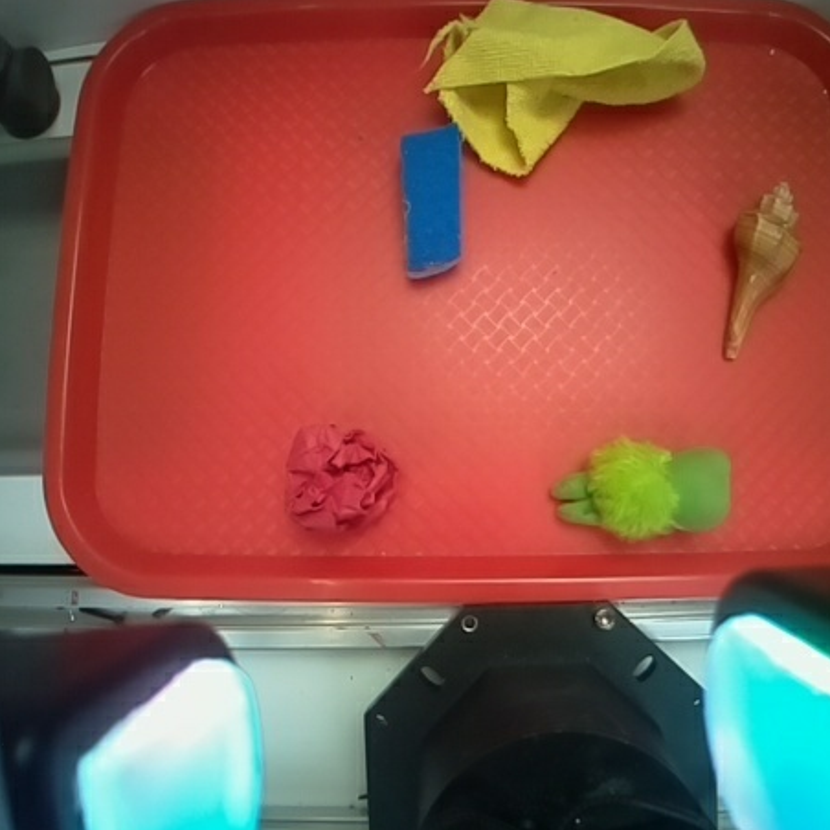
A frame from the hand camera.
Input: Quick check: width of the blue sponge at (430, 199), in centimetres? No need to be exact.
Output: about 3 centimetres
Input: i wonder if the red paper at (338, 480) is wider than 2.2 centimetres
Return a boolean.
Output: true
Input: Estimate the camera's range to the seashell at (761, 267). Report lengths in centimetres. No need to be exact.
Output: about 28 centimetres
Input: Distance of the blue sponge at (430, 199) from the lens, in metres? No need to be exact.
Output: about 0.28 metres
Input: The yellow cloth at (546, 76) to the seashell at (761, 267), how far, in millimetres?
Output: about 134 millimetres
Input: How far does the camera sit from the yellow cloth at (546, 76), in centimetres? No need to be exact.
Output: about 27 centimetres
